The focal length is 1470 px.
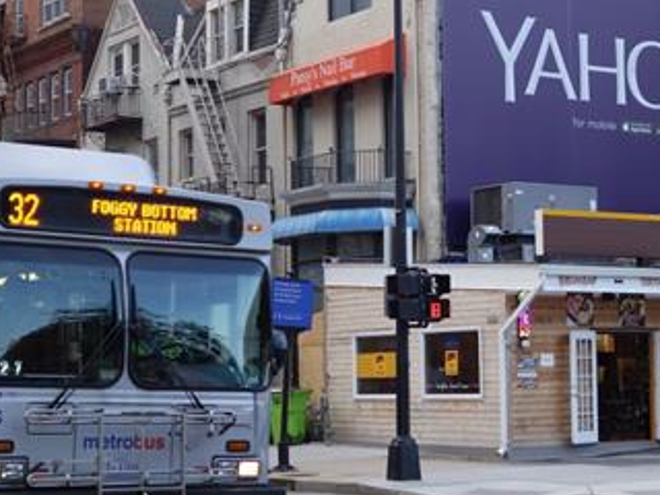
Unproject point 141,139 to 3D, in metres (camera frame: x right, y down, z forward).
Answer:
(-5.48, -3.16, 43.31)

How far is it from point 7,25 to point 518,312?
32.2 metres

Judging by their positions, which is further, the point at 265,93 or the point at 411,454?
the point at 265,93

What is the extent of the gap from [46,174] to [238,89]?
2601 centimetres

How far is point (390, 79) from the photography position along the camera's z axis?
3284 cm

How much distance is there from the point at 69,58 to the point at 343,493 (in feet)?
99.1

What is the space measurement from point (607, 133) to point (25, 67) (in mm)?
24480

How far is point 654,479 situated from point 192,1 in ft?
103

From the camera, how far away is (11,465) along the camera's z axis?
10.6 m

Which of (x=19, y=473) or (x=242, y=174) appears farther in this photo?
(x=242, y=174)

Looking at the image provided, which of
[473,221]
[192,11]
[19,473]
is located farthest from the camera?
[192,11]

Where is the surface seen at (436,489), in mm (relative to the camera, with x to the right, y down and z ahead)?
(1468, 3348, 20309)

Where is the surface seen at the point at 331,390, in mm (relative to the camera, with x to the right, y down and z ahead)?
(26, 2932, 30209)

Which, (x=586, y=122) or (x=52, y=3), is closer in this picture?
(x=586, y=122)

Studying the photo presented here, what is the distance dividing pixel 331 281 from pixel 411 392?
129 inches

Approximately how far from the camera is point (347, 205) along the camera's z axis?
33.5 m

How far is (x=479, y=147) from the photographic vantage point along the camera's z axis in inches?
1260

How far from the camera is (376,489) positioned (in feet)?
66.3

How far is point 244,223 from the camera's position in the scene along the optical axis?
12.0 metres

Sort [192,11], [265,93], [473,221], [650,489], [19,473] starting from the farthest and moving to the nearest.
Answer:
1. [192,11]
2. [265,93]
3. [473,221]
4. [650,489]
5. [19,473]

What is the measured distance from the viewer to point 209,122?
3950cm

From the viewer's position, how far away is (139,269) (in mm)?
11409

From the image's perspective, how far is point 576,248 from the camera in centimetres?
2595
